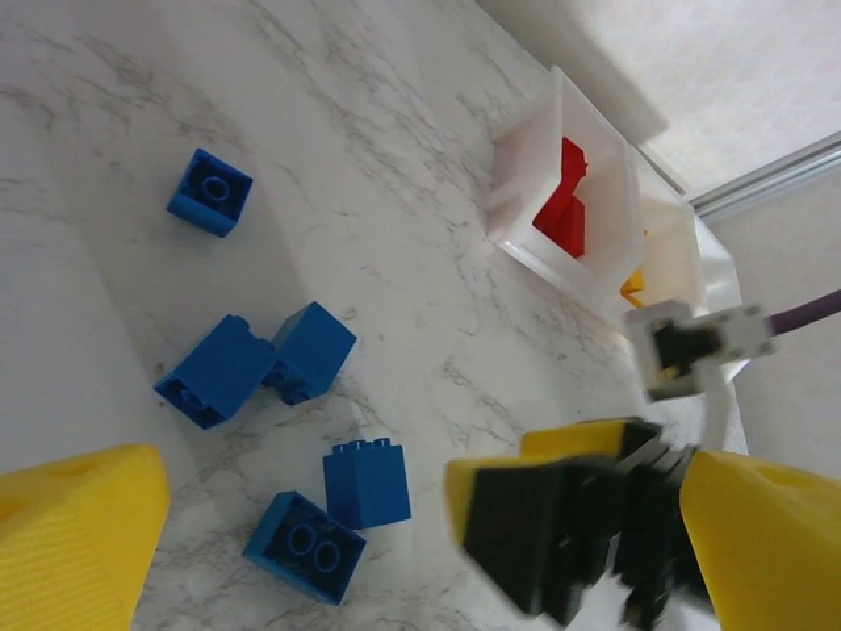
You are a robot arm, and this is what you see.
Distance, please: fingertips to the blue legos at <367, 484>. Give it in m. 0.174
